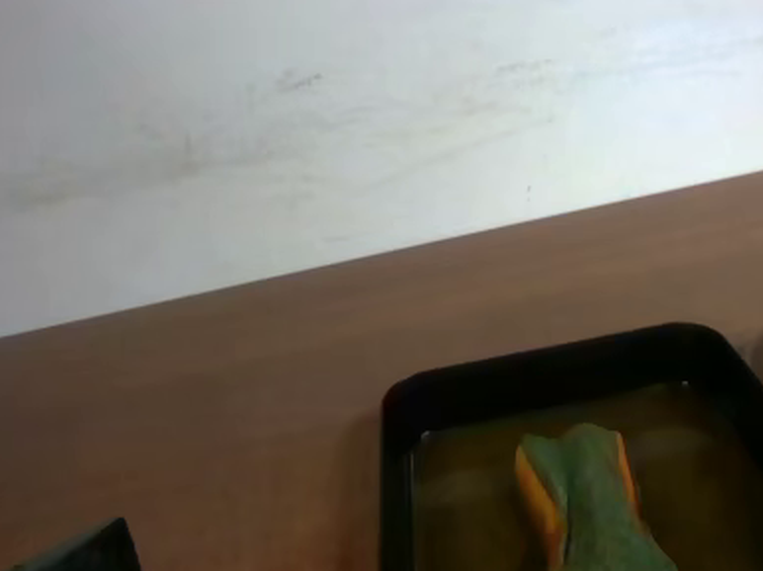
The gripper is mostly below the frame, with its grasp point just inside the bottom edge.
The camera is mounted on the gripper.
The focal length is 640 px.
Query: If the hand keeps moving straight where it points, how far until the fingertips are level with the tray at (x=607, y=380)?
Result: 247 mm
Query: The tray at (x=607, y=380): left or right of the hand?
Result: right
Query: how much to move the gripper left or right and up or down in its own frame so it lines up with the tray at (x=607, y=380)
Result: right: 86 mm and down: 121 mm
